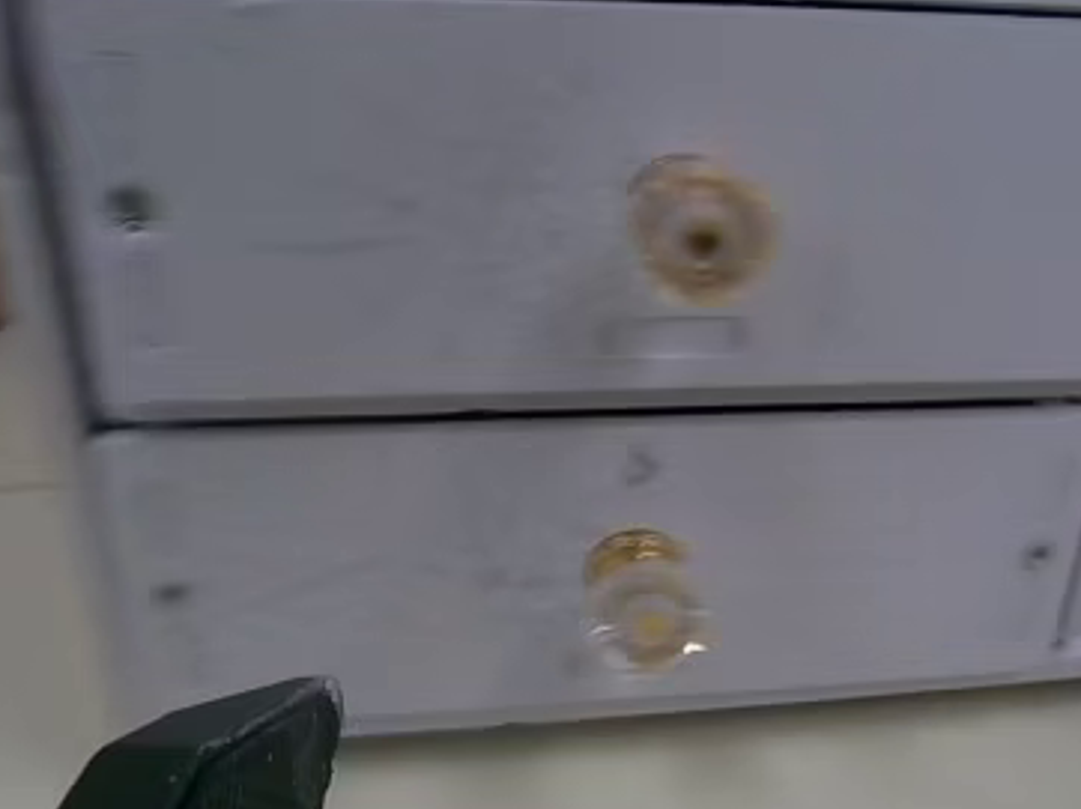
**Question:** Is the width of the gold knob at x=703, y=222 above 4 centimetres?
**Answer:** no

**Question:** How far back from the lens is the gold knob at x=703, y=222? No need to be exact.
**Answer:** 15 centimetres

